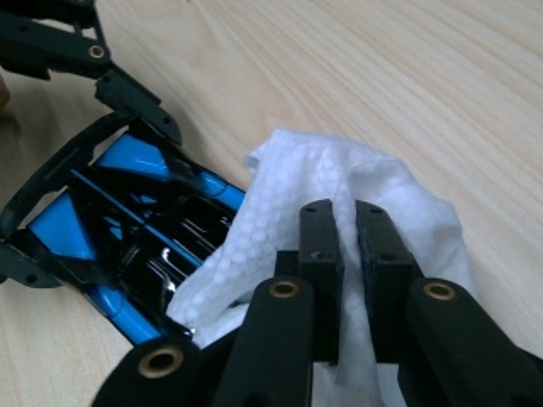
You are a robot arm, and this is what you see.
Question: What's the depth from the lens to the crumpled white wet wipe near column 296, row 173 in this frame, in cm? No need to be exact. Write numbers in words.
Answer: Nine centimetres.

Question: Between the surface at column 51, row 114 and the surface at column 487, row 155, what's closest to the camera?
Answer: The surface at column 487, row 155.

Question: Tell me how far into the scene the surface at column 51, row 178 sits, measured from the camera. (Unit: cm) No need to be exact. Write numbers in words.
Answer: Fifteen centimetres.

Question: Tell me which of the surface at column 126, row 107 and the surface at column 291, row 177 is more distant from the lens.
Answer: The surface at column 126, row 107.

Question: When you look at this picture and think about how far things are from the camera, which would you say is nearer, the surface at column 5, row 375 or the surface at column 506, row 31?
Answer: The surface at column 5, row 375.

